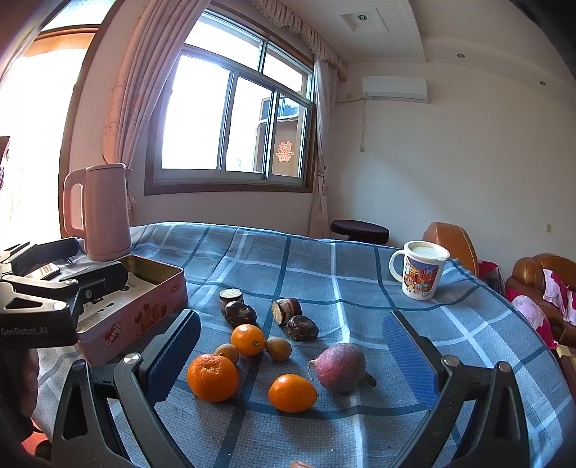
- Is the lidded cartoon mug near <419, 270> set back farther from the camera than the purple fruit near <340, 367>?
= Yep
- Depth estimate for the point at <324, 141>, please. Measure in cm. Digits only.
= 226.5
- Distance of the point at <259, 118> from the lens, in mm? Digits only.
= 1729
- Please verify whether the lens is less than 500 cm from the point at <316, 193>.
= Yep
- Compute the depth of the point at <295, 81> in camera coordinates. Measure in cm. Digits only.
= 200.9
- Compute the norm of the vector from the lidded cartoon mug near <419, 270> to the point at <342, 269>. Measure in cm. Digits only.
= 16.6
